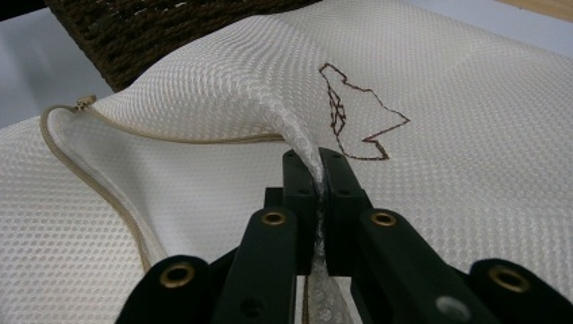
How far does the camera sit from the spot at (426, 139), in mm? Its depth is about 197 mm.
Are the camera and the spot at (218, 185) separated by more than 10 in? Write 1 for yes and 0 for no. 0
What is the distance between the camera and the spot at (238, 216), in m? It's about 0.160 m away.
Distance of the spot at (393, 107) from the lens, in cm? I'd say 21.8 cm.
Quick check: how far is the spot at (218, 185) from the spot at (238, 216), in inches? Roughly 0.9 in in a straight line.
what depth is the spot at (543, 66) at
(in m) Depth: 0.234 m.
